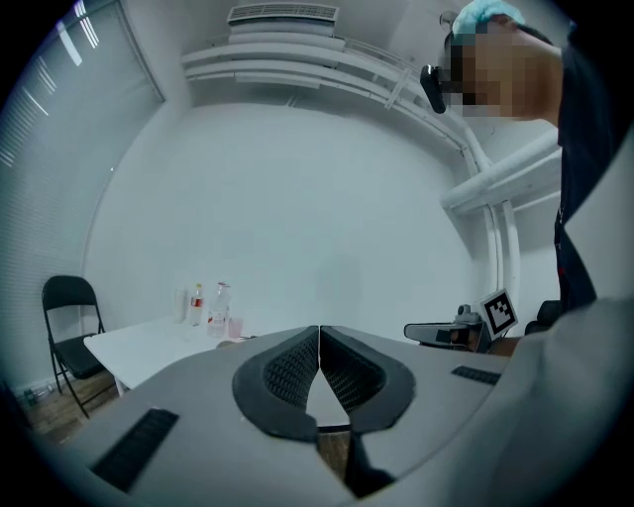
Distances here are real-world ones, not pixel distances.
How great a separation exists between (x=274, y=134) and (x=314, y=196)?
26.62 inches

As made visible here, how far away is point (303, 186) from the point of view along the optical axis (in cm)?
95.5

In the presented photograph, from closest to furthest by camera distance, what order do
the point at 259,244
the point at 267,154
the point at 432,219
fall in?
the point at 259,244 → the point at 267,154 → the point at 432,219

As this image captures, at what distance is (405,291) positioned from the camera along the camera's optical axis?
3.153ft

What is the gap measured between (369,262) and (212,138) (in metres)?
1.591

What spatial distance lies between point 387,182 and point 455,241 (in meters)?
0.892

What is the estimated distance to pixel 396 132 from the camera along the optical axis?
4.152 feet

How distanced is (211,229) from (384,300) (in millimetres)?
1203

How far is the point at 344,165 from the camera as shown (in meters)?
1.044

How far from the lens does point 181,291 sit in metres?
0.662

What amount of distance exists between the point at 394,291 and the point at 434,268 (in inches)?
18.06

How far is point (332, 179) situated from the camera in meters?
1.003

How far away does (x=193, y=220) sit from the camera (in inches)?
31.03

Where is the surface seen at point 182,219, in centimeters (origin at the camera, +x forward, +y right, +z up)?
(77.3, -88.8, 22.3)

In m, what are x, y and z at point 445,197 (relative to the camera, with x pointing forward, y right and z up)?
(1.143, 1.239, 0.542)

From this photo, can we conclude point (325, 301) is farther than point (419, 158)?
No

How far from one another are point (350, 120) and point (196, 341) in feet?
6.768

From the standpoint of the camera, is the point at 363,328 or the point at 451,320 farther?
the point at 451,320

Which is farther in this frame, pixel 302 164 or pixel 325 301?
pixel 302 164

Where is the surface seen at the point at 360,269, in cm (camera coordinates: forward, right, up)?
(92.6, 26.9, -10.7)

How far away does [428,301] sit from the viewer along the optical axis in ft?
3.231

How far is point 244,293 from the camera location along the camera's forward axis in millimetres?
785

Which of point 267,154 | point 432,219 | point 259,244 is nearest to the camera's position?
point 259,244
